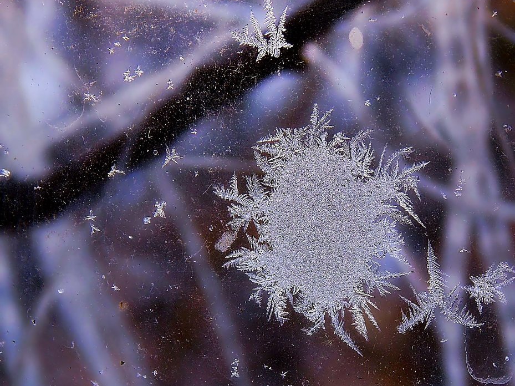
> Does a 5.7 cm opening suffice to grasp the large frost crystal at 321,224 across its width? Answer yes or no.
yes
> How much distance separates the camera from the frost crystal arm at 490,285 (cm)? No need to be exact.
6 cm
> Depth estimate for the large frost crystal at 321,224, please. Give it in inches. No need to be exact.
2 in
